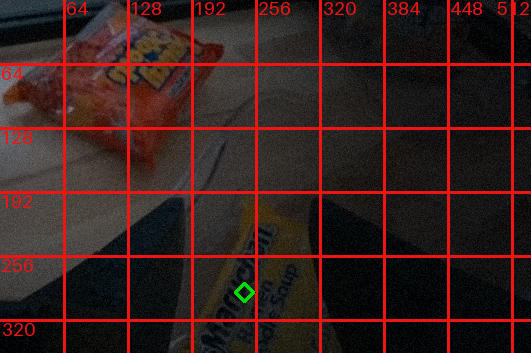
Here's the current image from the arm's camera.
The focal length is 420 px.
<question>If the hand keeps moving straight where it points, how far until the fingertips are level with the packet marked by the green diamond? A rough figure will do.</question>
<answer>9 centimetres</answer>
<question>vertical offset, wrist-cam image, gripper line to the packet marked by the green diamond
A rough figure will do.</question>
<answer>10 centimetres down</answer>
